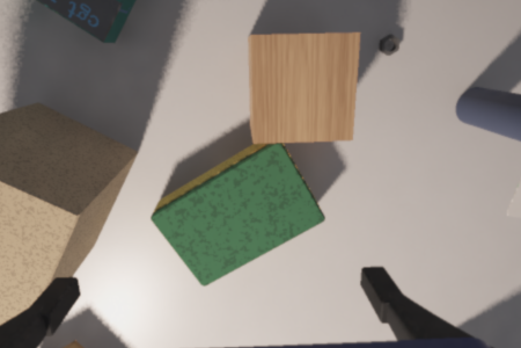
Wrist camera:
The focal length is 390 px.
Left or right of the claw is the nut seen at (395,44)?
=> Right.
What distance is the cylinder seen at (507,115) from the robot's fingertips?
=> 6.2 inches.
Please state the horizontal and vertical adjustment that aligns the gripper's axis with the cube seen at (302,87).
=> Right 1.4 inches, up 2.7 inches.
